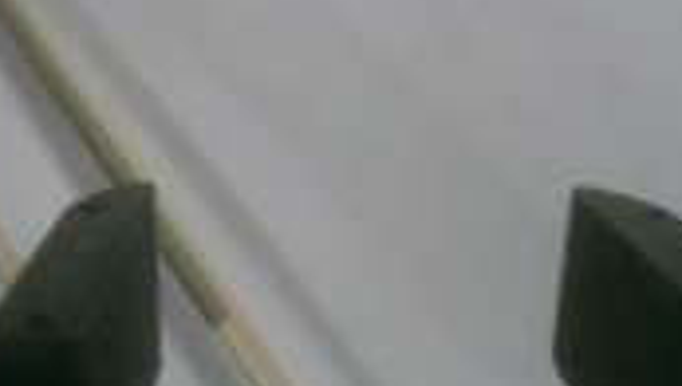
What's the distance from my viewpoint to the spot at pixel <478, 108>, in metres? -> 0.255 metres
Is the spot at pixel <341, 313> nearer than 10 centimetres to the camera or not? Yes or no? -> no
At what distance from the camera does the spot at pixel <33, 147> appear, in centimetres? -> 24.5 centimetres
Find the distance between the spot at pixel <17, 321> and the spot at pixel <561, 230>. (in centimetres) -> 19.8 centimetres
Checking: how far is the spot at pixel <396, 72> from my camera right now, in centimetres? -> 25.7 centimetres
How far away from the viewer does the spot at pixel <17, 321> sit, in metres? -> 0.069 metres
